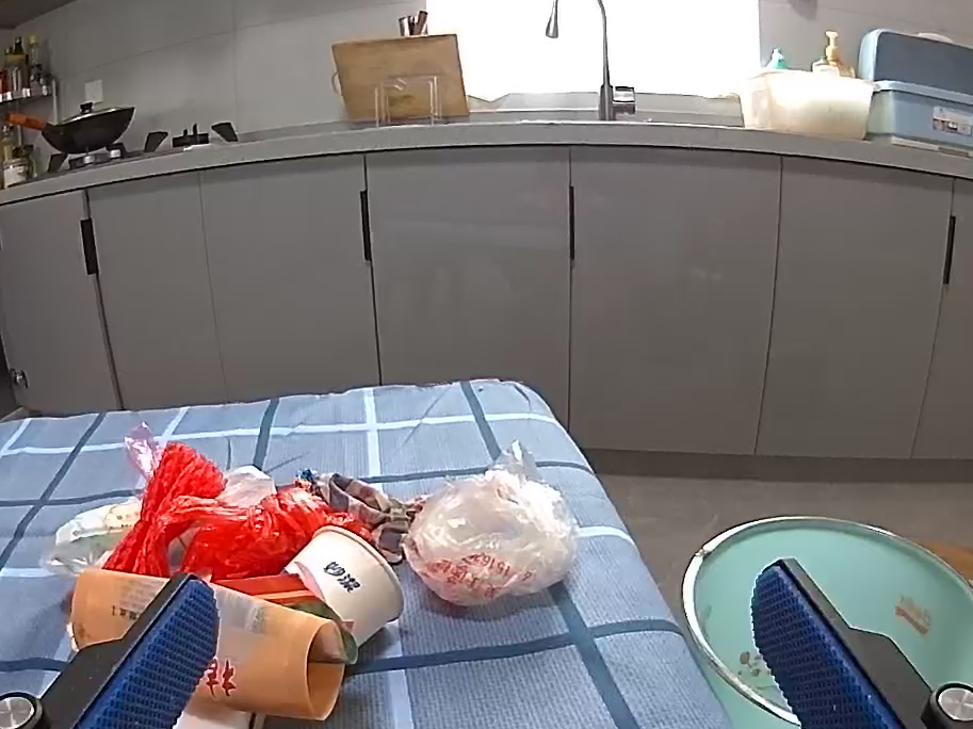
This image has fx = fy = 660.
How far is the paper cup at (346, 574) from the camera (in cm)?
35.6
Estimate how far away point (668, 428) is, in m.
1.398
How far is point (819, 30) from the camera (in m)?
1.462
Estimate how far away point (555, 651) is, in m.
0.341
